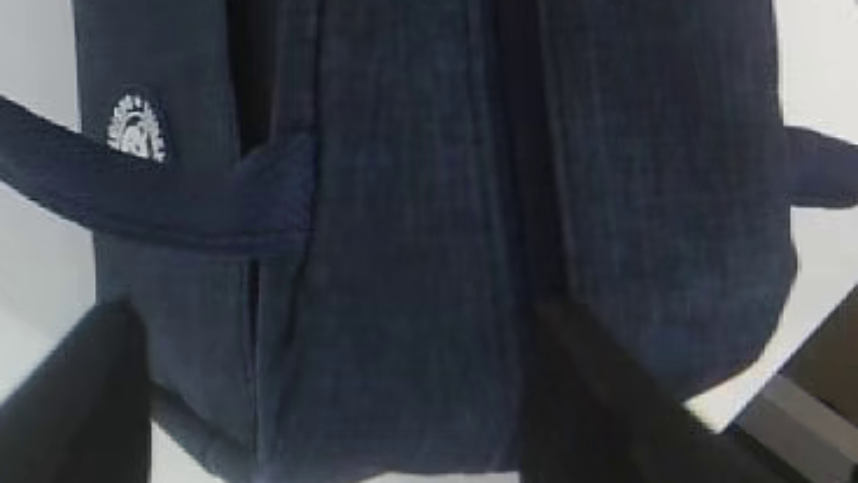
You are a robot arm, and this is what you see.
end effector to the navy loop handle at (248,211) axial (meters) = 0.075
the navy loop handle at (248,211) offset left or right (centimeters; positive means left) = 1.5
